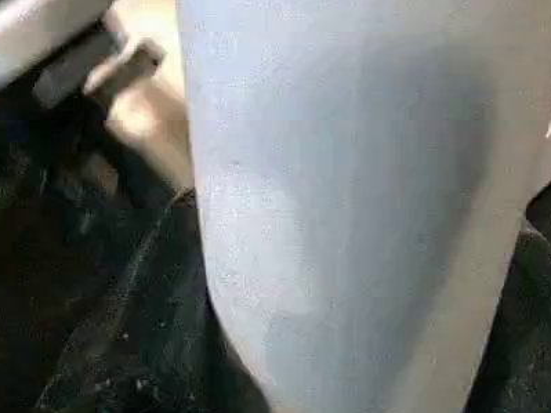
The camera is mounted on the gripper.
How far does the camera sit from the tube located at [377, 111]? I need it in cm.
From the viewpoint of this photo, the tube located at [377, 111] is 5.1 centimeters away.

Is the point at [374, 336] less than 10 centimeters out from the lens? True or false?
True.

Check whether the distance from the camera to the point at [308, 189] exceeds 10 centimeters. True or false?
False.

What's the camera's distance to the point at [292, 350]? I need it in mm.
From the lens, the point at [292, 350] is about 69 millimeters away.

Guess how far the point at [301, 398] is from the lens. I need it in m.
Measured from the camera, the point at [301, 398] is 0.073 meters away.

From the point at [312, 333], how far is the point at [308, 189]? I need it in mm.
Going straight from the point at [312, 333] to the point at [308, 189] covers 20 millimeters.

